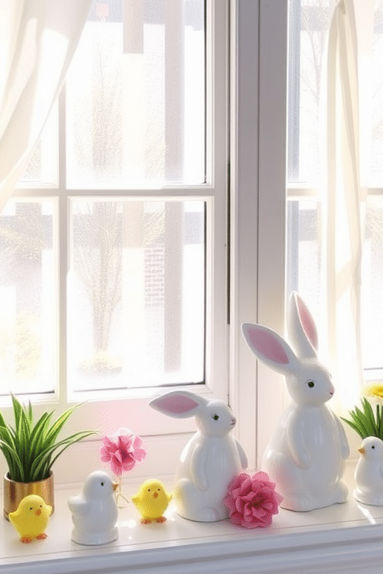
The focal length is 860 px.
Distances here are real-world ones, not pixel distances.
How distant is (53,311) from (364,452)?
0.59 meters

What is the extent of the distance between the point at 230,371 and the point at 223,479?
25cm

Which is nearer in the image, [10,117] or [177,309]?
[10,117]

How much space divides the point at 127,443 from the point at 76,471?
181mm

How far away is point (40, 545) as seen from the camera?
4.40 feet

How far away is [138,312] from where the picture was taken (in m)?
1.57

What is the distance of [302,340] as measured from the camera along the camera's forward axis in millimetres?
1421

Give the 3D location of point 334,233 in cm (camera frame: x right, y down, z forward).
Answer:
(25, -10, 151)

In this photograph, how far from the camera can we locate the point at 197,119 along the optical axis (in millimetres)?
1559

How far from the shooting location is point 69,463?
1.55m

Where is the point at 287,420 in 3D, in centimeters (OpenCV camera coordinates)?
(16, 22, 143)

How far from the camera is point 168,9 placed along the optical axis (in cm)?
152

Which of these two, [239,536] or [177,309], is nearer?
[239,536]

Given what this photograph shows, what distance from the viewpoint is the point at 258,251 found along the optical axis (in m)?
1.54

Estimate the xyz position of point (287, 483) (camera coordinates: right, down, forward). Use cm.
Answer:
(16, 32, 143)

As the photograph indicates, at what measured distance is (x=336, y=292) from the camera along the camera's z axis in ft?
4.99

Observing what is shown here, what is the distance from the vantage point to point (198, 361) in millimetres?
1614

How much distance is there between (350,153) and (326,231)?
0.14 meters

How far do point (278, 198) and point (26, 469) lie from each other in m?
0.63

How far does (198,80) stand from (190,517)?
760mm
